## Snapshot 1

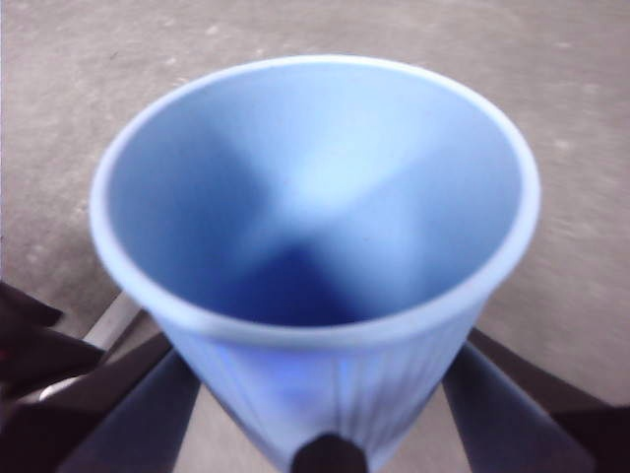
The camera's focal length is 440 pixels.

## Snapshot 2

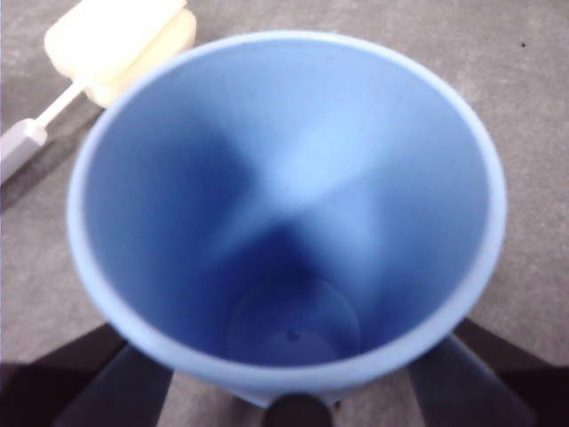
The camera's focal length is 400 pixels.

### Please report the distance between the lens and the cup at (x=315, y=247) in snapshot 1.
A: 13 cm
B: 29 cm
A: 13 cm

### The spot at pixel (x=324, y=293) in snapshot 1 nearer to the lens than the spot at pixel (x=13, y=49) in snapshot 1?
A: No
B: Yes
B: Yes

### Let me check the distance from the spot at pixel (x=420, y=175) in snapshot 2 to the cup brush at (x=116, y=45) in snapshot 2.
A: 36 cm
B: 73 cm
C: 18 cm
C: 18 cm

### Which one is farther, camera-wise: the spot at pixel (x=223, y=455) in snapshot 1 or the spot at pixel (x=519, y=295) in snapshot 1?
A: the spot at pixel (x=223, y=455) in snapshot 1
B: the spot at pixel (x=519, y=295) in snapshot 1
B: the spot at pixel (x=519, y=295) in snapshot 1

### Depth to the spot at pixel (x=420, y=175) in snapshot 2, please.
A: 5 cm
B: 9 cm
B: 9 cm

